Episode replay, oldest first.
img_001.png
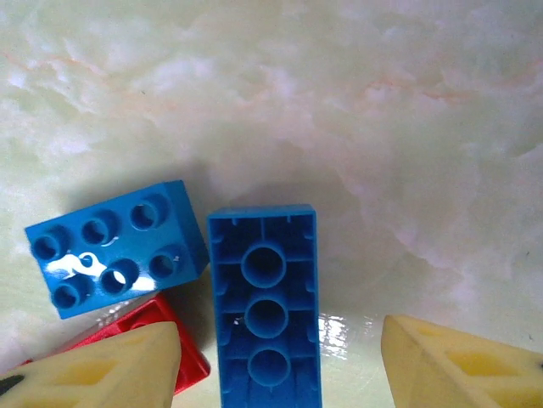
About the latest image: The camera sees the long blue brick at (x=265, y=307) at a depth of 10.3 cm.
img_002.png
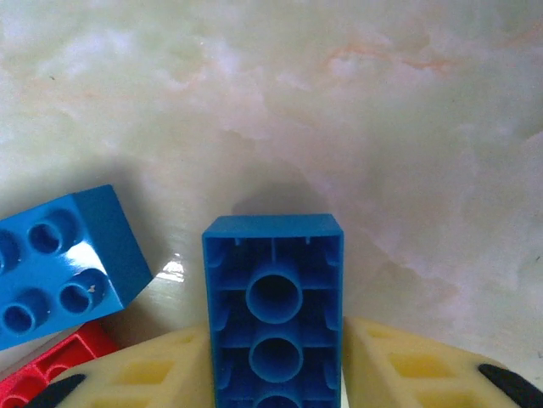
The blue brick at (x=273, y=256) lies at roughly 8.2 cm from the camera.
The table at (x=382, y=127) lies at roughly 9.1 cm from the camera.
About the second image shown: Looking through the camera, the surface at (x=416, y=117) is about 9.0 cm away.
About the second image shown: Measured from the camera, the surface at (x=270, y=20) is 8.7 cm away.
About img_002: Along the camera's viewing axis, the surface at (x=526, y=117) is 8.9 cm out.
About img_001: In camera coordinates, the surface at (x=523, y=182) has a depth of 11.5 cm.
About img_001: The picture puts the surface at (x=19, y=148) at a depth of 11.8 cm.
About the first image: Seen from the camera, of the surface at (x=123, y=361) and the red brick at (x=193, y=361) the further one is the red brick at (x=193, y=361).
